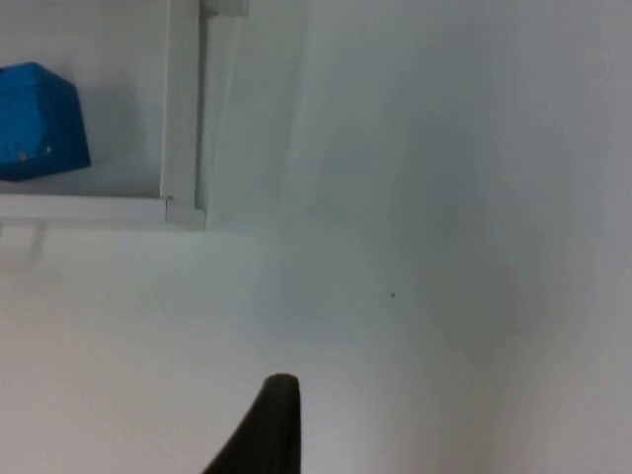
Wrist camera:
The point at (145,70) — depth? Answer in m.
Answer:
0.388 metres.
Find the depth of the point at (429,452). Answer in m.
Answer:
0.339 metres.
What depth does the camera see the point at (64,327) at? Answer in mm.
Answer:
362 millimetres.
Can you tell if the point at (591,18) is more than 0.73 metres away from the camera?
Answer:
No.
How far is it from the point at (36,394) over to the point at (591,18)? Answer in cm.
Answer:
40.7 centimetres.
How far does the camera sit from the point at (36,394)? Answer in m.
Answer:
0.356 metres.
